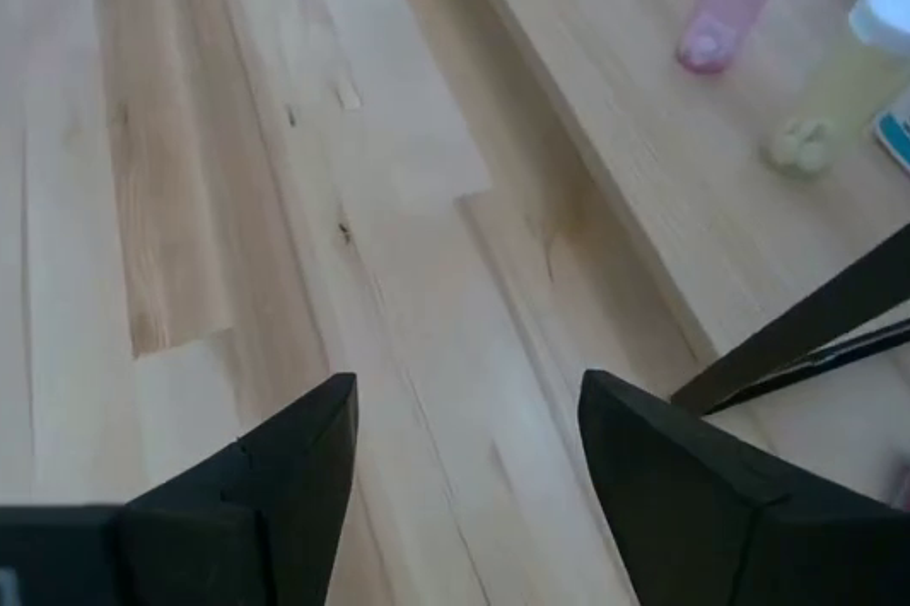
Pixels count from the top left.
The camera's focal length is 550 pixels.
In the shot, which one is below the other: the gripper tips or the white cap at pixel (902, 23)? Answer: the gripper tips
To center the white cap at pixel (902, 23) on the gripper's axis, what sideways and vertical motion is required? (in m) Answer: right: 0.116 / up: 0.074
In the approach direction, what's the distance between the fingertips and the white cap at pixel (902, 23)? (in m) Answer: 0.065
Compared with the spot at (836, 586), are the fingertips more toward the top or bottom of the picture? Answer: top
